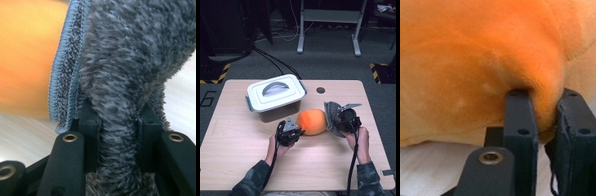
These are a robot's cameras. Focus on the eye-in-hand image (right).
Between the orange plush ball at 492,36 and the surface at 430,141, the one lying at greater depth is the surface at 430,141.
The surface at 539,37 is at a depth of 9.0 centimetres.
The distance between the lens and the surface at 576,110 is 8.9 centimetres.
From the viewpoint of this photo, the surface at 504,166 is 6.8 centimetres away.
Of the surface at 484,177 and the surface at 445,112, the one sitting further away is the surface at 445,112.
